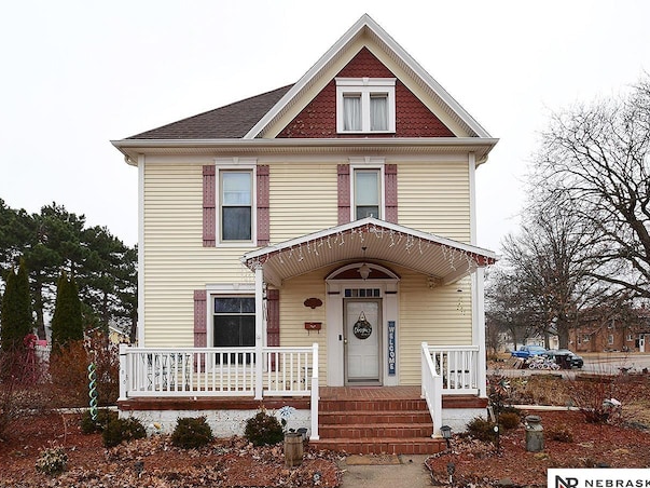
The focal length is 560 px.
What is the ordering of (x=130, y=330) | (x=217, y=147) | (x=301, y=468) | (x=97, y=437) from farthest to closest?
1. (x=130, y=330)
2. (x=217, y=147)
3. (x=97, y=437)
4. (x=301, y=468)

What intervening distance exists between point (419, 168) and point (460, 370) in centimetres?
428

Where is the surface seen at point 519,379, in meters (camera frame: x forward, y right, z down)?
(17.00, 5.89, 4.10)

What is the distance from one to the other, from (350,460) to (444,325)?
4328 millimetres

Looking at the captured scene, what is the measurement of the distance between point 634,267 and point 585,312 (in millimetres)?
2227

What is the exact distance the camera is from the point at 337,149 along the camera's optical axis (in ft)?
38.7

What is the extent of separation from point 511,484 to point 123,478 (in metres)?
4.97

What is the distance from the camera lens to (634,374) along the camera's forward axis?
20.8 metres

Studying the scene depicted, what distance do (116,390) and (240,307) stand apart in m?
3.39

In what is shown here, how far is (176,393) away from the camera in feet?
30.9

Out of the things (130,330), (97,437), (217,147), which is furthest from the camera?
(130,330)

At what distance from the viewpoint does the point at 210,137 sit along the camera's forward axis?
11.8 metres

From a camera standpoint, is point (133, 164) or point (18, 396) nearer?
point (18, 396)

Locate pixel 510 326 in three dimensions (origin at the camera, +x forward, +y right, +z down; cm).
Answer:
(4361, 1443, 641)

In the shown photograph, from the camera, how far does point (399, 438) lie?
8.77 metres

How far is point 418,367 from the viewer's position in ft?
37.9

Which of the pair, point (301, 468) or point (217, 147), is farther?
point (217, 147)

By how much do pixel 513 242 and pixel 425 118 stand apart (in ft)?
100

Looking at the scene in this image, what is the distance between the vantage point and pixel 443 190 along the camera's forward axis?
39.0 ft

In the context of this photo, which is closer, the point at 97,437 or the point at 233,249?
the point at 97,437

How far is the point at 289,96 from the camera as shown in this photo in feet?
38.4

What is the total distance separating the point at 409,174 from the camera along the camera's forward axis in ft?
39.1

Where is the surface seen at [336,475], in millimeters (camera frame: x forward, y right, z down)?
(7312, 154, 3011)
